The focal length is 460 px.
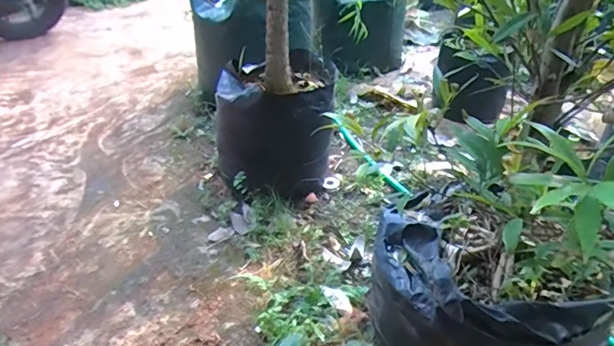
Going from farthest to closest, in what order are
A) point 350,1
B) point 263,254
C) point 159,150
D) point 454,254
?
1. point 350,1
2. point 159,150
3. point 263,254
4. point 454,254

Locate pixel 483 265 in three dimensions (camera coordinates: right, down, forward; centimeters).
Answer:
(28.9, 15.2, 74.8)

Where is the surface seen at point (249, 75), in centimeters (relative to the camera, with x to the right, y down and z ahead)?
(-16.8, -28.5, 133.1)

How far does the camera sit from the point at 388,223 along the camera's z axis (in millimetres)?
800

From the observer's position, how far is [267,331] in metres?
0.844

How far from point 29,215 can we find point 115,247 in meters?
0.306

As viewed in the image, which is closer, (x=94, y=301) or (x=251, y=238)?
(x=94, y=301)

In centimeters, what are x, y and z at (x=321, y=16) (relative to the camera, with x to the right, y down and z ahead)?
(6.6, -73.2, 213.7)

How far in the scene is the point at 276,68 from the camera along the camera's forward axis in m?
1.203

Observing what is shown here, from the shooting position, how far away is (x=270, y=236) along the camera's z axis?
3.674 feet

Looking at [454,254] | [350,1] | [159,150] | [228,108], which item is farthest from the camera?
[350,1]

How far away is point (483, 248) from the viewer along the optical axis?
0.766 metres

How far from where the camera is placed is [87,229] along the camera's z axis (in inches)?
44.18

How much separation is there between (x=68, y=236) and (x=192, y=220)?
0.962 feet

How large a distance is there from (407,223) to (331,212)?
1.465ft

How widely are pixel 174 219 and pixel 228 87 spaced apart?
0.403 metres

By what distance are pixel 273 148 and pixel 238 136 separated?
11.3 cm

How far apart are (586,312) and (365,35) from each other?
1619 millimetres

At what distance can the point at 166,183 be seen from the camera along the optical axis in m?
1.313

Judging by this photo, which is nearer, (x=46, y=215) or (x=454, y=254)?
(x=454, y=254)

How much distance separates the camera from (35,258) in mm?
1041

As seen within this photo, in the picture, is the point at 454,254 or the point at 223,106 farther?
the point at 223,106

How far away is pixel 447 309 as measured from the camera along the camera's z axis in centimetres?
61.3
